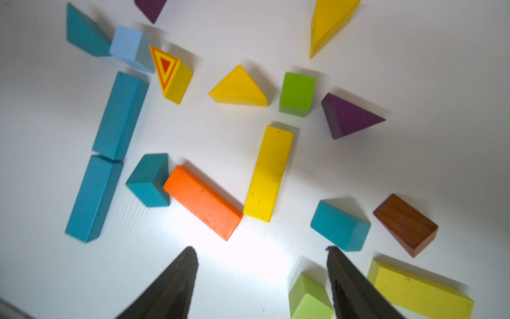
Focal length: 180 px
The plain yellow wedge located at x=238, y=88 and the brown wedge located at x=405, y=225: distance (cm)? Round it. 21 cm
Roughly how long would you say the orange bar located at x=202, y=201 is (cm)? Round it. 9 cm
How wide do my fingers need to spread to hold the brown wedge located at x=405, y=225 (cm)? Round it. 3 cm
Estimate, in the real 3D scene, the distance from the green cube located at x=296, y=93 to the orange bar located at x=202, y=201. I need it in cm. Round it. 14 cm
